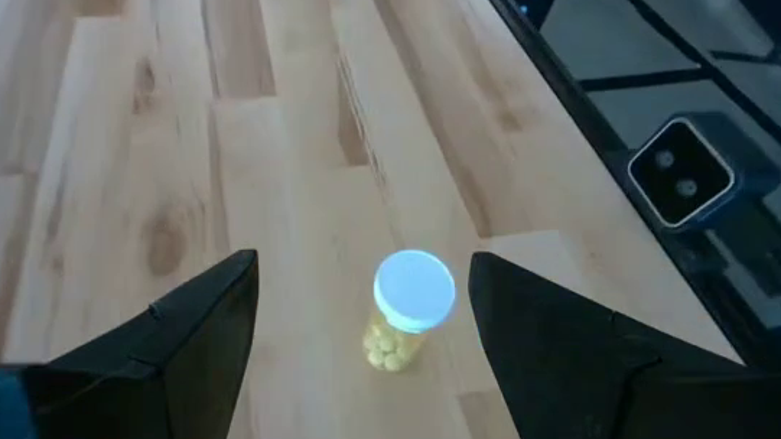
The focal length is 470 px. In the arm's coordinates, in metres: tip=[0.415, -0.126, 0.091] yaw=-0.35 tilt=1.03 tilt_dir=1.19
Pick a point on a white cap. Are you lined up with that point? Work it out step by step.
White cap: at (412, 308)
Spot straight below the gripper: (344, 400)
Error right in the image ~ 0.017 m
Error up in the image ~ 0.012 m
Image right, in the arm's axes = (cos(yaw), sin(yaw)) = (cos(-0.35), sin(-0.35)) = (0.939, -0.343)
Image up, in the arm's axes = (-sin(yaw), cos(yaw)) = (0.343, 0.939)
Move = error right * image right + error up * image up = 0.017 * (0.939, -0.343) + 0.012 * (0.343, 0.939) = (0.020, 0.005) m
Goal = tip + move = (0.415, -0.126) + (0.020, 0.005) = (0.435, -0.121) m
Length of the move = sqrt(0.020**2 + 0.005**2) = 0.021 m
Lined up (within 0.02 m)? 0.021 >= 0.02, so no
